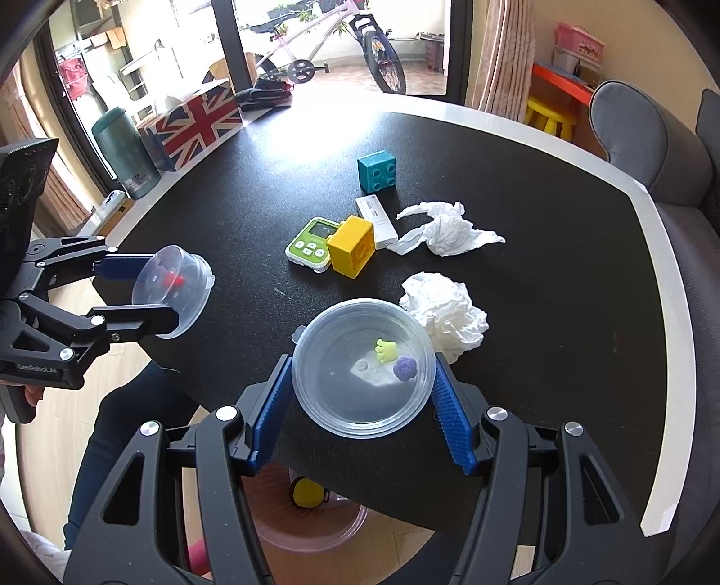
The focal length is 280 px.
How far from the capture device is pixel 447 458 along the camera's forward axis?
0.438ft

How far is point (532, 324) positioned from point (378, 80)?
1500 mm

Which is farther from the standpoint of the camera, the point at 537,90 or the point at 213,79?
the point at 213,79

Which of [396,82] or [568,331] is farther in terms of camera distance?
[396,82]

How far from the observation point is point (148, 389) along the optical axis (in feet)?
0.99

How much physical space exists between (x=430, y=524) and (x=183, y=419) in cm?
40.6

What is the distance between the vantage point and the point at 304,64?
110.6cm

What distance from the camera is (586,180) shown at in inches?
10.38

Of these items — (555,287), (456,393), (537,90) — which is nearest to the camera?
(456,393)

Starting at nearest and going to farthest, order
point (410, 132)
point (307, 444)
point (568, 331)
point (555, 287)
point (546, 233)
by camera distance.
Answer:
point (307, 444) → point (568, 331) → point (555, 287) → point (546, 233) → point (410, 132)

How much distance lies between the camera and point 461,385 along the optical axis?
0.10 metres

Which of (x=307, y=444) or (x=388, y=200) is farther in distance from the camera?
(x=388, y=200)

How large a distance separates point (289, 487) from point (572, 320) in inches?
22.52

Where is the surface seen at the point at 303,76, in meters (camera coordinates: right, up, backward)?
(-0.308, 1.178, -1.161)

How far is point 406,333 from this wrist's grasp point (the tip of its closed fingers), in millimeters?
28

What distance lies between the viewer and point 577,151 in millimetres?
306

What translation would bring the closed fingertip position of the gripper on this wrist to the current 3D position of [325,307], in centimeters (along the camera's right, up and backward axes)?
(-2.5, 2.5, -6.4)

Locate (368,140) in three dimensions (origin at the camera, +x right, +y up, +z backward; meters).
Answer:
(0.011, 0.192, -0.316)

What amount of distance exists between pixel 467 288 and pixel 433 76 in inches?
93.29

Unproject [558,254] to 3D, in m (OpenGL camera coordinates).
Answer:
(0.180, 0.034, -0.203)

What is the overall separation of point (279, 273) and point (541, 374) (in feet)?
0.68

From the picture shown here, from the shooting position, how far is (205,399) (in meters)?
0.16

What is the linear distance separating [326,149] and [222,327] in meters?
0.25

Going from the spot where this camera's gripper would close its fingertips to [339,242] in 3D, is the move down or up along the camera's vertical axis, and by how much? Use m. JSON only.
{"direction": "up", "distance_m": 0.069}

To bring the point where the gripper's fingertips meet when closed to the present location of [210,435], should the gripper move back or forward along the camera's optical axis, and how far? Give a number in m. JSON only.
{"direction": "back", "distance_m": 0.066}

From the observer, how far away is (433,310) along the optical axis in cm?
15.3

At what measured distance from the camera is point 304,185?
0.892ft
